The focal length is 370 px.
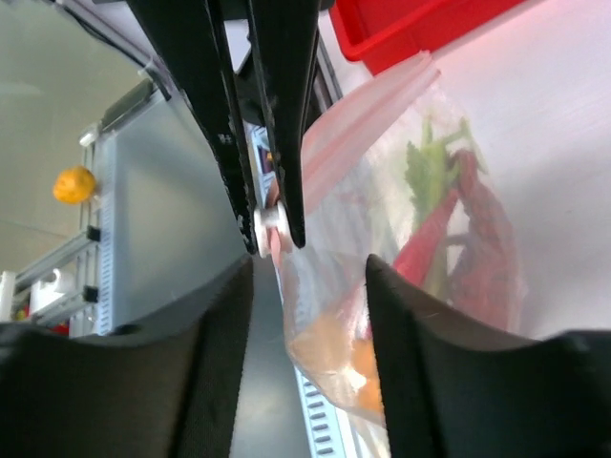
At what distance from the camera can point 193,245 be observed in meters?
0.563

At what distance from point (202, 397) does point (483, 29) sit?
1.611ft

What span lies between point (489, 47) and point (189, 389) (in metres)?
0.478

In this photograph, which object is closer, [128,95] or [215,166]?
[215,166]

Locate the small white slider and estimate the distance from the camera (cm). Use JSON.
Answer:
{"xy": [268, 218], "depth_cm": 13.0}

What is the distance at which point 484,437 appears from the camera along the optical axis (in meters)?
0.055

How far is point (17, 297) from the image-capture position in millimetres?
743

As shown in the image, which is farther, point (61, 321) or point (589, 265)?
point (61, 321)

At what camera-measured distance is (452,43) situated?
441mm

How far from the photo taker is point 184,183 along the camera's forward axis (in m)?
0.613

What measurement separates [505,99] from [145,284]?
557 millimetres

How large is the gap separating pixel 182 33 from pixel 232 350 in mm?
85

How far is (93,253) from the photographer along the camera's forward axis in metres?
0.682

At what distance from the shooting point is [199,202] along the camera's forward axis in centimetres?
58.4

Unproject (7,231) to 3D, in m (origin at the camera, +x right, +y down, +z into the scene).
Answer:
(-0.829, -0.001, 1.009)

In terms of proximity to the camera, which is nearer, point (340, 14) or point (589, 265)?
point (589, 265)

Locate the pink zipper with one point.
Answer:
[377,100]

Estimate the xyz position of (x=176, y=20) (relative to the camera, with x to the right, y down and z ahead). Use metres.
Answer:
(-0.030, -0.048, 0.084)

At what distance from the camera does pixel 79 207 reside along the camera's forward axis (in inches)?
28.69
